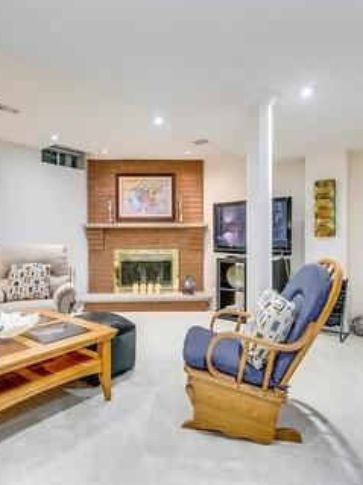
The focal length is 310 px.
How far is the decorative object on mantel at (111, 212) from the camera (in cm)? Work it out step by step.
Opposite edges: (111, 199), (111, 223)
Physical size: about 39.3 cm
Size in the image = 223 - 199 = 24 px
Depth = focal length * physical size / size in the image = 310 * 39.3 / 24 = 507.6 cm
